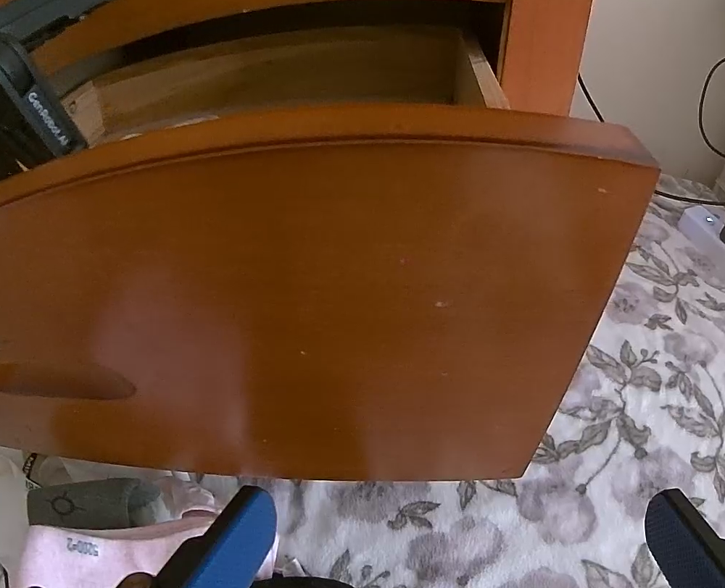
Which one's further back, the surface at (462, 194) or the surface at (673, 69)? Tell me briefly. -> The surface at (673, 69), by depth.
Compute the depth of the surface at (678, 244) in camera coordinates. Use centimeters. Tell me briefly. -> 44.8 cm, roughly.
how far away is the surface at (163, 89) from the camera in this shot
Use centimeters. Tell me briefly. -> The depth is 34.9 cm.
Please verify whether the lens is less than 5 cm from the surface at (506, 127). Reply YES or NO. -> NO.
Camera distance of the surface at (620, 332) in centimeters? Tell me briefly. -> The depth is 35.9 cm.
